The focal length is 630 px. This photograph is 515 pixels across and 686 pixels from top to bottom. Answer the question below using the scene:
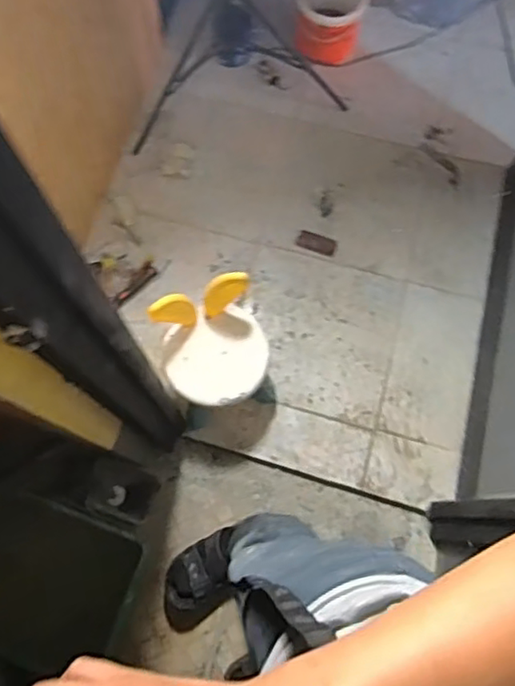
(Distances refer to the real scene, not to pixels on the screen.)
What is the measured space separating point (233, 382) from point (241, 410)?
0.186m

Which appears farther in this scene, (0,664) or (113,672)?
(0,664)

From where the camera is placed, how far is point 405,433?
1516 millimetres

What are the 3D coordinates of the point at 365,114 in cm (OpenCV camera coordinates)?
(30.0, -63.7, 170.2)

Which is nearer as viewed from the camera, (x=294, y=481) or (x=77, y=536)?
(x=77, y=536)

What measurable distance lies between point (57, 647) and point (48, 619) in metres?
0.058

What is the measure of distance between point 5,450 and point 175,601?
0.478 meters

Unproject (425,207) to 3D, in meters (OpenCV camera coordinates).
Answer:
(0.438, -0.360, 1.636)

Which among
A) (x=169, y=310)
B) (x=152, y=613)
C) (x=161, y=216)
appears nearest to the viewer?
(x=169, y=310)

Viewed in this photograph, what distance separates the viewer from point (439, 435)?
152.5cm

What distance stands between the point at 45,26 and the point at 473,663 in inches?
45.39

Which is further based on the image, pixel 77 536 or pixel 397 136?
pixel 397 136

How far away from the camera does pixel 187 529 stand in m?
1.484

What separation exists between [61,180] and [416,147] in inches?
37.34

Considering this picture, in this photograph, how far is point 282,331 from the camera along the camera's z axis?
1565 millimetres

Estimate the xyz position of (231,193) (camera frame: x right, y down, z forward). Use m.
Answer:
(-0.070, -0.405, 1.650)

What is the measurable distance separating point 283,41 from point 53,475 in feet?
3.957

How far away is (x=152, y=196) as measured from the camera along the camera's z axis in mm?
1611

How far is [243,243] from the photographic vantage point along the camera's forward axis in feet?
5.352

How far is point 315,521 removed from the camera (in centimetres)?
150.1

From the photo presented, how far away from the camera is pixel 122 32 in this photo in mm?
1419

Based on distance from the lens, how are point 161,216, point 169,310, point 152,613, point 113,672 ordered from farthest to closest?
point 161,216
point 152,613
point 169,310
point 113,672

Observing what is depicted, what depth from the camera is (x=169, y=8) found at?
66.14 inches
